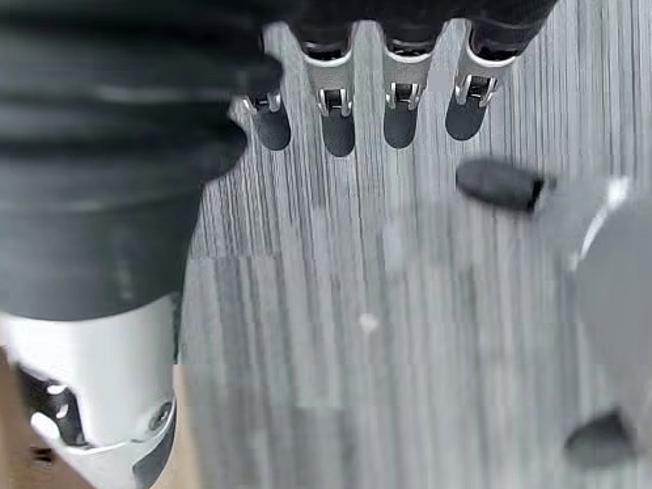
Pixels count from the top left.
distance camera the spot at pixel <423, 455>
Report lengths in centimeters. Around 60.6 cm
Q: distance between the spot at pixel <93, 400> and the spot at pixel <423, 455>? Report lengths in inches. Around 25.0 in
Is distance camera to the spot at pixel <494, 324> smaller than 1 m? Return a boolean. True
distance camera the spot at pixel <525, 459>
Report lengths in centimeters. Around 57.1 cm
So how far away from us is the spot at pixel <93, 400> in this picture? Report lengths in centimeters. Around 6.5 cm
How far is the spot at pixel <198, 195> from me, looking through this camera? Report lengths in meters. Around 0.063 m
